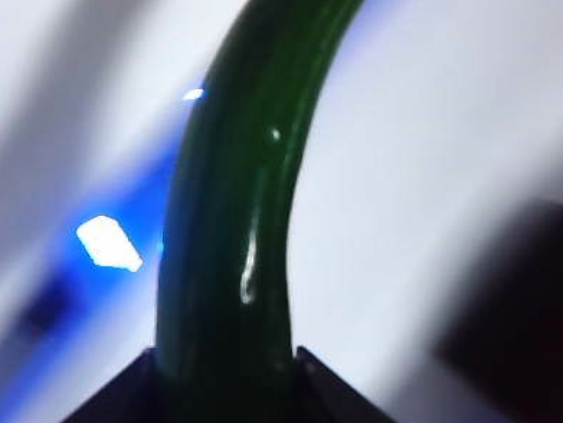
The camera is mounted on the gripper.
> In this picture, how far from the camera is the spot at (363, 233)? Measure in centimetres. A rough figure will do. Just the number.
25
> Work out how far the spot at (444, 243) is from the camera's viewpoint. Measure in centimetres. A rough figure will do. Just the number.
27
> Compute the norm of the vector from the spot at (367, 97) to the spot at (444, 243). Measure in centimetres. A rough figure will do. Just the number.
7
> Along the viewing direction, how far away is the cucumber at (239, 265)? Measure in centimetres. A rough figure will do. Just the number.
10
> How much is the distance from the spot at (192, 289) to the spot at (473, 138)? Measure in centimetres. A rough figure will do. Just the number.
19
